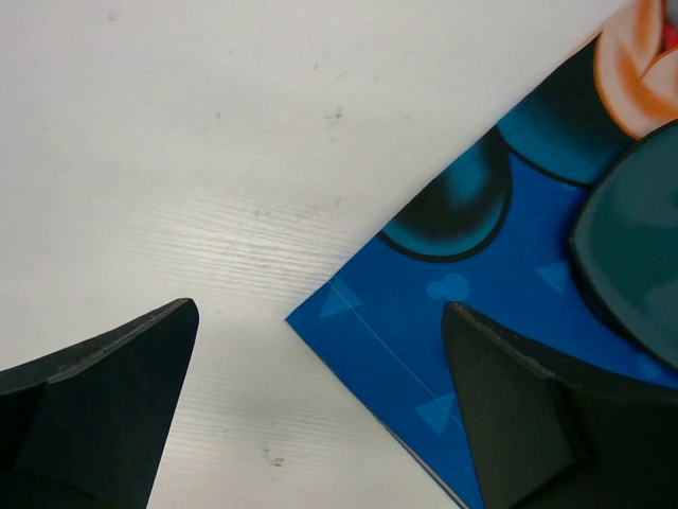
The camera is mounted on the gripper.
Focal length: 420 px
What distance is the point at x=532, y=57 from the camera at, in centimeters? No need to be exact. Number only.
37
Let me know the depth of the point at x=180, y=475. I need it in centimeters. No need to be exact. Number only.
29
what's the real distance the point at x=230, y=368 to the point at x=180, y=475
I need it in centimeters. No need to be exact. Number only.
8
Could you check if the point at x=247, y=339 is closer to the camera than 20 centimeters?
No
